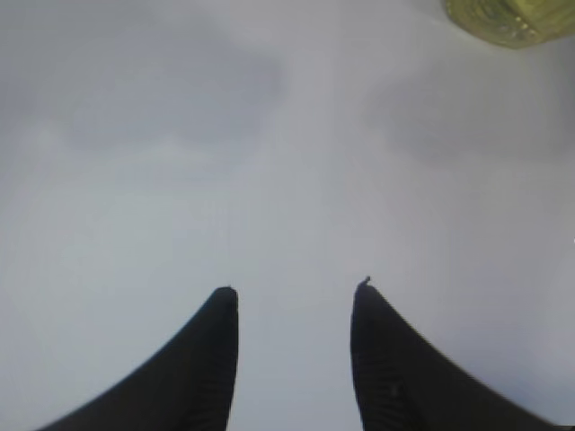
(1) The spot at [477, 30] vs the spot at [516, 371]: is the first one farther from the camera? Answer yes or no.
Solution: no
(2) How far off is the spot at [551, 366] from whoever took this picture? Round it.
Solution: 29 cm
(3) Please determine how far apart the spot at [72, 206] and the spot at [124, 295] are. Round it.
Solution: 6 cm
(4) What's the distance to the spot at [105, 82] from the camera position? Round it.
Solution: 25 cm
(5) what depth is the spot at [124, 295] at
Round it.
Solution: 27 cm
